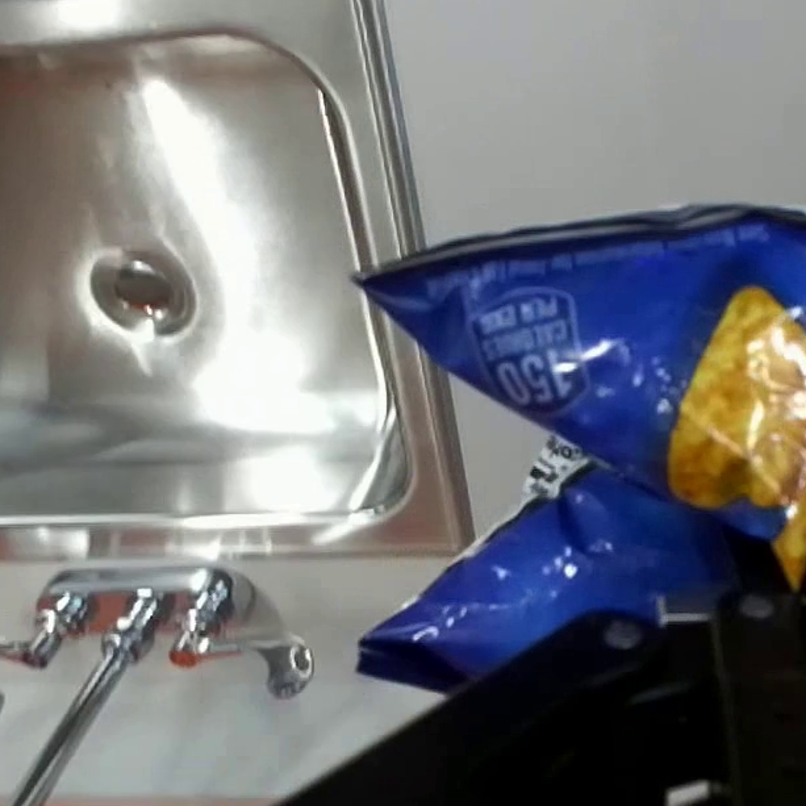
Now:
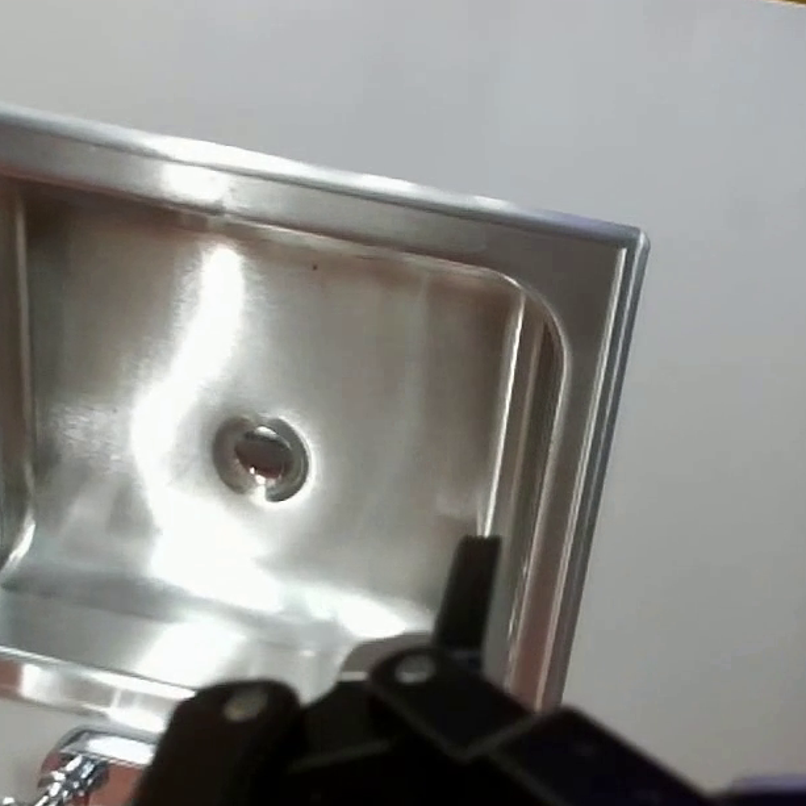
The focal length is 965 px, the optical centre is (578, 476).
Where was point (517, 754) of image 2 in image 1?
on the gripper
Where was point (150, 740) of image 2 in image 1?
[125, 574]
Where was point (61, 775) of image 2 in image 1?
[53, 613]
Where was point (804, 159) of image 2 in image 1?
out of view
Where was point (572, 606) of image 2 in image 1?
hidden
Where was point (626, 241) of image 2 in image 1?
out of view
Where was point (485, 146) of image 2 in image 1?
out of view
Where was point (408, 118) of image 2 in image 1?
out of view
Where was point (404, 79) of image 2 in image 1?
out of view
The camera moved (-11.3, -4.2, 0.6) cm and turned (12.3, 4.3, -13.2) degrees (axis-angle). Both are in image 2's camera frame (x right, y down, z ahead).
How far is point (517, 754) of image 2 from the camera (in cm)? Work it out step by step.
Match in image 1: it moves with the camera, so can't triangulate
Depth ~ 9.2 cm
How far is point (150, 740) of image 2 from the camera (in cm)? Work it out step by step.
Match in image 1: (125, 574)
Lens distortion: small
Corrected for the turn = (125, 574) rotated by (-12.3, -4.3, 13.2) degrees = (-21, 672)
Disparity in x = -21 - 150 = -171 px
Pixels from centre = -21 - 578 = -599 px
Depth = (focal length * move right - pixels from centre * move ahead) / disparity = (965 * (-11.3) - (-599) * 0.6) / (-171) = (-10904.5 - (-359.4)) / (-171) = -10545.1 / (-171) = 61.7 cm
